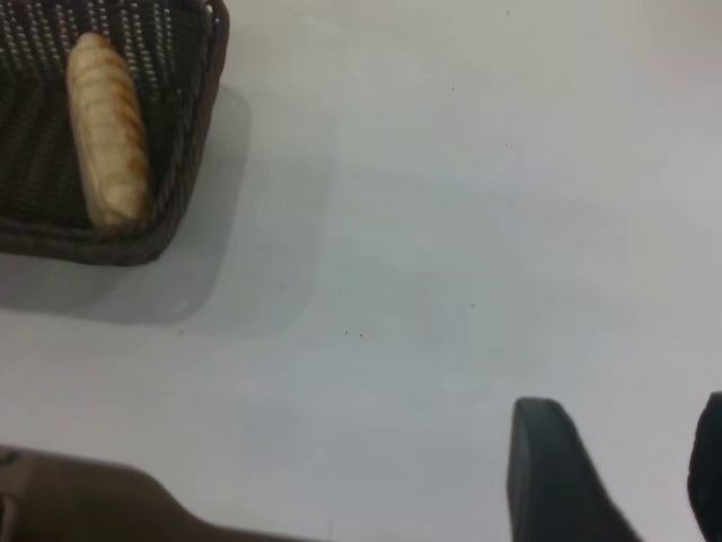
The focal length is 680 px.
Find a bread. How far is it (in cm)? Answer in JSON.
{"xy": [106, 130], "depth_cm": 40.9}
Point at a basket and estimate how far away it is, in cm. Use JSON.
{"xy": [179, 171], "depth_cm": 38.1}
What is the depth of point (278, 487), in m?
0.400
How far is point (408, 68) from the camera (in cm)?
54.8
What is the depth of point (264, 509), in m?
0.394
